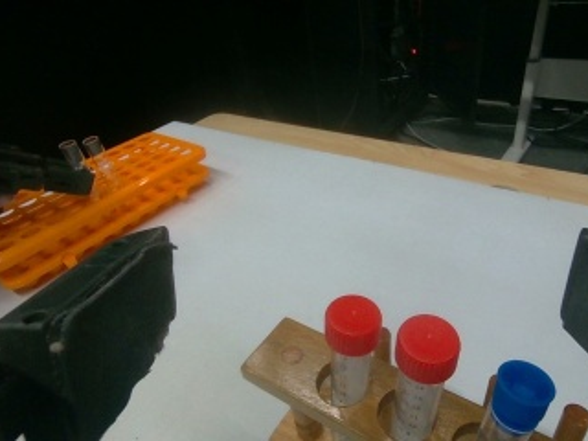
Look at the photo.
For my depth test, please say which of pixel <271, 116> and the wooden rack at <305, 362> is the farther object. I think pixel <271, 116>.
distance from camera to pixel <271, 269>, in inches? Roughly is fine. That's 14 in.
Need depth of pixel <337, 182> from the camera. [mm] About 468 mm.
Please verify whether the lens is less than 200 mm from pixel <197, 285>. no
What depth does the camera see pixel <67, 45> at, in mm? It's 1143 mm away.
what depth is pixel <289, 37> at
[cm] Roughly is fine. Roughly 157 cm.
